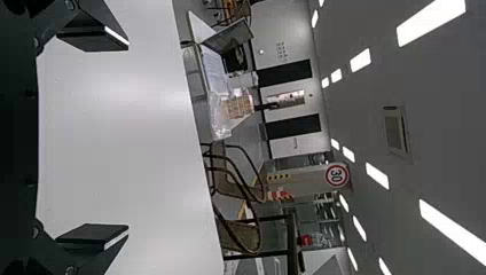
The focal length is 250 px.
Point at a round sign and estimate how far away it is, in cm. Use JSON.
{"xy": [336, 171], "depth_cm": 475.8}
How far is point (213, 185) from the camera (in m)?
1.911
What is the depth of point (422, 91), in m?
3.051
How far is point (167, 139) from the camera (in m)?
0.494
